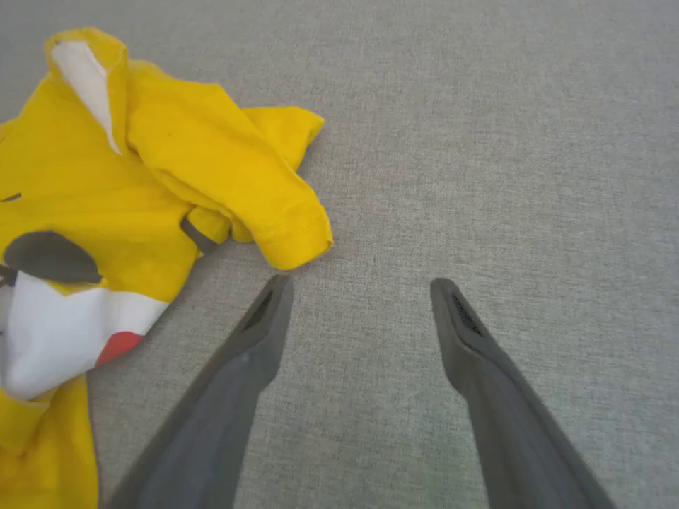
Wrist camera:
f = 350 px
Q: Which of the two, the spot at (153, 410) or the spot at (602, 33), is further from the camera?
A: The spot at (602, 33).
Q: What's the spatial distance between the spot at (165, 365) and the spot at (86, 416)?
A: Approximately 1.5 inches.
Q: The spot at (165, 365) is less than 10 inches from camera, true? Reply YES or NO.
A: YES.
